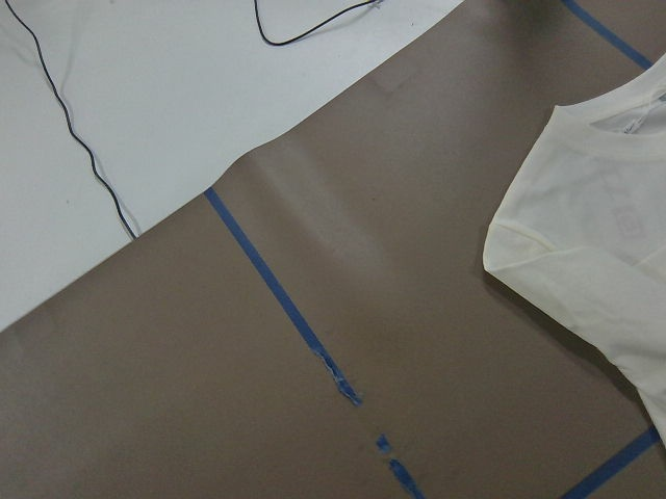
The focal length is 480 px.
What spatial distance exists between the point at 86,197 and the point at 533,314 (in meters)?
0.548

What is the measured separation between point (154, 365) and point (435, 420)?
0.248 meters

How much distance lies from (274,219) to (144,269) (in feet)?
0.440

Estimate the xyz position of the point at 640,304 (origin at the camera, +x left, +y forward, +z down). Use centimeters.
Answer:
(-24.3, 38.2, 4.1)

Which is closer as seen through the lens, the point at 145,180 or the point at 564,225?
the point at 564,225

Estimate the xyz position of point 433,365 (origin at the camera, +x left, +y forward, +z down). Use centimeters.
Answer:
(-8.1, 39.5, 9.2)

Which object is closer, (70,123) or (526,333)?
(526,333)

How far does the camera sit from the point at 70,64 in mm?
707

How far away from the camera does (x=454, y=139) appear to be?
455 millimetres

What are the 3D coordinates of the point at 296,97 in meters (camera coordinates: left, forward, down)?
(0.048, 0.622, -0.200)

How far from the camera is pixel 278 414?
1.320 ft

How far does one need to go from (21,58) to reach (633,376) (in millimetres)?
879

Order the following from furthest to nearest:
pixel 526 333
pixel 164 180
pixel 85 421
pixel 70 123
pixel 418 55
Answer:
1. pixel 70 123
2. pixel 164 180
3. pixel 418 55
4. pixel 85 421
5. pixel 526 333

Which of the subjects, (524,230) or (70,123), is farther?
(70,123)

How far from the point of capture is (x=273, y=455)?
1.288ft

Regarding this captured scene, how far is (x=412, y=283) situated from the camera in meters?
0.419

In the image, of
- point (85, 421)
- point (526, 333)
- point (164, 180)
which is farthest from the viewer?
point (164, 180)

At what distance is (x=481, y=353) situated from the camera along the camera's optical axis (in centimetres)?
39.1

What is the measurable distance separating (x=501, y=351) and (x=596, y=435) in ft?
0.290

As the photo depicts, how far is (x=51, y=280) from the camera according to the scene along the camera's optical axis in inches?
23.32

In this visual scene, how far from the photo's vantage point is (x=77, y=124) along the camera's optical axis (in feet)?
2.193

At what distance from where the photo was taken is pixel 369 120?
476 millimetres

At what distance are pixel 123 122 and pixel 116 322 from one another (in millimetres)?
328
